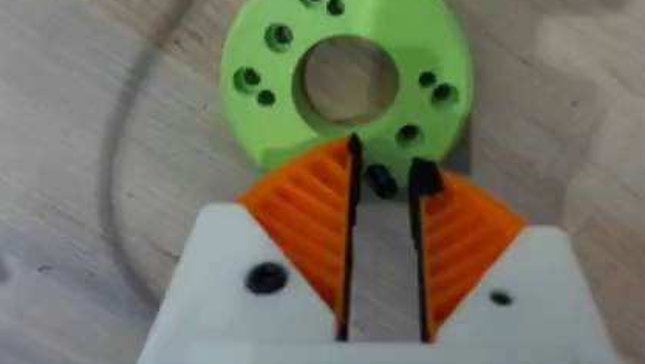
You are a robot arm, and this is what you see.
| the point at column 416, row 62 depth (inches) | 7.4 |
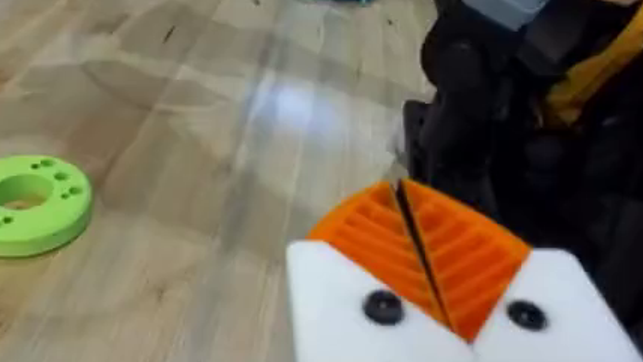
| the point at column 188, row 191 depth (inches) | 16.4 |
